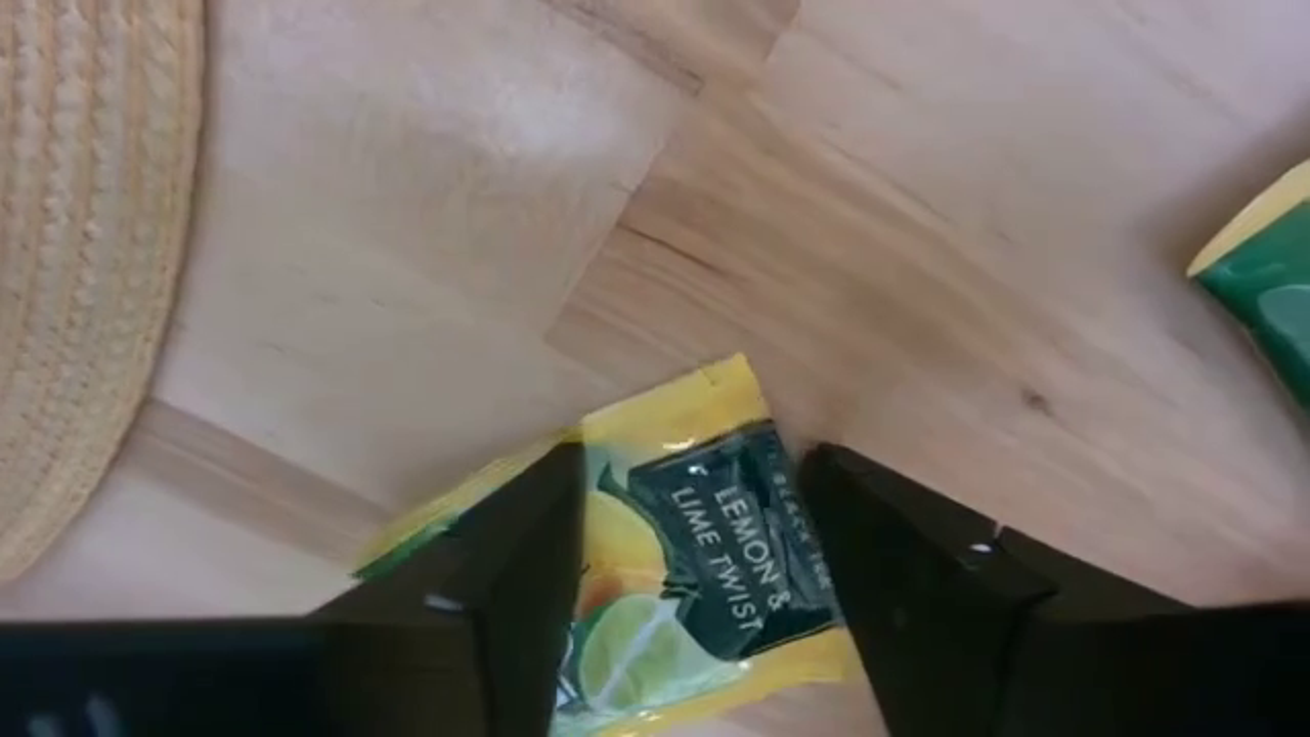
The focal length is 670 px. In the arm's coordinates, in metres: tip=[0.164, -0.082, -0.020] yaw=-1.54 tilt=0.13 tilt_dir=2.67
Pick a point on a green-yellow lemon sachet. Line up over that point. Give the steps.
Green-yellow lemon sachet: at (705, 594)
Where the gripper would land: (717, 481)
Error right in the picture ≈ -0.002 m
Error up in the picture ≈ -0.020 m
Picture right, in the arm's axes = (cos(yaw), sin(yaw)) = (cos(-1.54), sin(-1.54)) = (0.031, -1.000)
Picture up, in the arm's axes = (-sin(yaw), cos(yaw)) = (1.000, 0.031)
Move = error right × picture right + error up × picture up = -0.002 × (0.031, -1.000) + (-0.020) × (1.000, 0.031) = (-0.020, 0.001) m
New position = tip + move = (0.164, -0.082) + (-0.020, 0.001) = (0.144, -0.081) m
Distance to move = √((-0.020)² + 0.001²) = 0.02002 m
Lined up to begin with (within 0.02 m)? 0.02002 ≥ 0.02, so no
